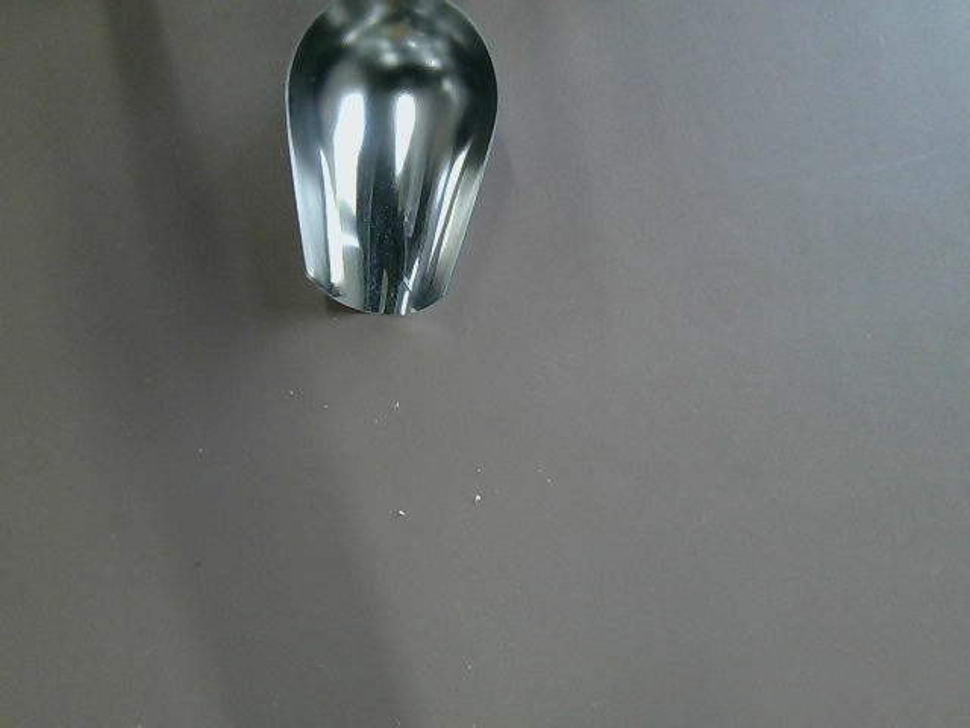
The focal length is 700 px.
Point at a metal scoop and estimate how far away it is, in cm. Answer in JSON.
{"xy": [391, 97], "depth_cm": 33.0}
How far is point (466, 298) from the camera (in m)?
0.36
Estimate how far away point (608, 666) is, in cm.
36.3
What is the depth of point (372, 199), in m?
0.33
